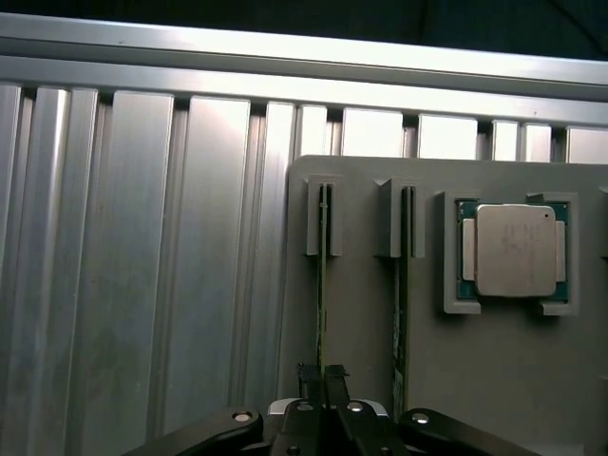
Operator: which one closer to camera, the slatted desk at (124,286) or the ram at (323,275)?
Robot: ram
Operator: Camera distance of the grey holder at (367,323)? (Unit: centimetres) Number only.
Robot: 18.2
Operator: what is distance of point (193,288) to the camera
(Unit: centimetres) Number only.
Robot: 18.9
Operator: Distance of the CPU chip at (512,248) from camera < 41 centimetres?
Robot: yep
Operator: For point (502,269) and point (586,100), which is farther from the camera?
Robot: point (586,100)
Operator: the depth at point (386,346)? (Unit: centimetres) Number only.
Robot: 18.2
